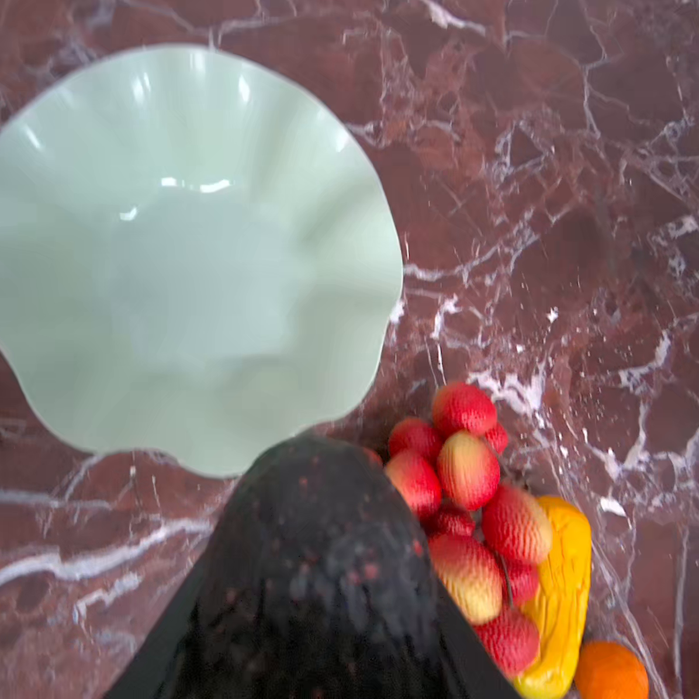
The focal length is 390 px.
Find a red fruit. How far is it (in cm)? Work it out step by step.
Pixel: (466, 461)
Opposite edges: (444, 493), (488, 448)
Span in pixels = sqrt((488 - 444)^2 + (493 - 448)^2) = 63 px
Actual span ≈ 3.5 cm
Depth = focal length * actual span / span in pixels = 390 * 3.5 / 63 = 21.7 cm
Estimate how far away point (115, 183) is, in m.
0.231
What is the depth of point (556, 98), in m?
0.411
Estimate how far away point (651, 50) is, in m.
0.476
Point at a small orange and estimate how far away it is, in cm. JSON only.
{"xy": [611, 675], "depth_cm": 25.9}
